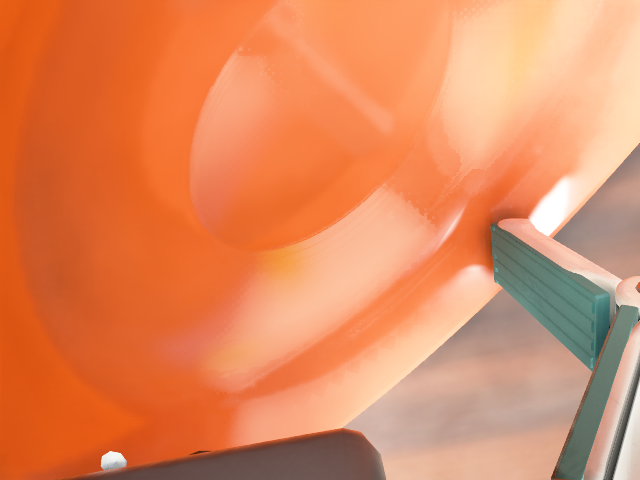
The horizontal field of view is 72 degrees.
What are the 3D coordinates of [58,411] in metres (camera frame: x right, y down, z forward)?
(-0.047, 0.031, 0.080)

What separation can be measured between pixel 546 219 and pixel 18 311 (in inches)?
6.43

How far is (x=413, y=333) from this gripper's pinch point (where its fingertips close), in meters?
0.04

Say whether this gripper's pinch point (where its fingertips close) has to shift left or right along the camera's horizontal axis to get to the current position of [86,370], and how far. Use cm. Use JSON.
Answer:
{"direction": "left", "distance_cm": 4.3}

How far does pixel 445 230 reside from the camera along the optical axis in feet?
0.57

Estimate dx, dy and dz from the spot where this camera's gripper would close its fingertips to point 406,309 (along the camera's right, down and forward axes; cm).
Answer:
(3.8, 0.9, 0.3)

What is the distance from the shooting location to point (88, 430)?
0.09 metres

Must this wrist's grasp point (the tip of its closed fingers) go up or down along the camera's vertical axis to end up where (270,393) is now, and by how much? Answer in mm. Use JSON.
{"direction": "down", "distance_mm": 32}

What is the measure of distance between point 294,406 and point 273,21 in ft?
0.39

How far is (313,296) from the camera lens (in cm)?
15.6

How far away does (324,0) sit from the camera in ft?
0.27

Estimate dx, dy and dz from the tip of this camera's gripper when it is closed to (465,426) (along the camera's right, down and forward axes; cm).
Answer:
(7.4, 7.2, 4.0)

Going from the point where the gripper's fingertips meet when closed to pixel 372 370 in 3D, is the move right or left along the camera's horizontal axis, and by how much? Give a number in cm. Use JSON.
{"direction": "right", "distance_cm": 2.4}

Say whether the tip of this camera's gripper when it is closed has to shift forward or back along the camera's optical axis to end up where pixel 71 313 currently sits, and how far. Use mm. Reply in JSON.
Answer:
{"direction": "back", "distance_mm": 91}

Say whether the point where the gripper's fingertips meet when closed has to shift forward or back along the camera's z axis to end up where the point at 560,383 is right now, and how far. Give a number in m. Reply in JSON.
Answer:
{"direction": "forward", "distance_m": 0.034}

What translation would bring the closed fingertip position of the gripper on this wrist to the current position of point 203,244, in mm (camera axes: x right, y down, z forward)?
(-24, -17, -65)

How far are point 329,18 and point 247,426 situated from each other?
113mm

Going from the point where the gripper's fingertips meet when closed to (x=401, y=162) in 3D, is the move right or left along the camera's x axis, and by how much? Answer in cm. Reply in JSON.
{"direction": "right", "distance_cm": 3.1}

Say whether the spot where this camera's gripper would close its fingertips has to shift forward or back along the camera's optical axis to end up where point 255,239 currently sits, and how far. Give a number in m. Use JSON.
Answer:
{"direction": "back", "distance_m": 0.050}

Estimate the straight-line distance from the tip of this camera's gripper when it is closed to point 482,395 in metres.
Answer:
0.10
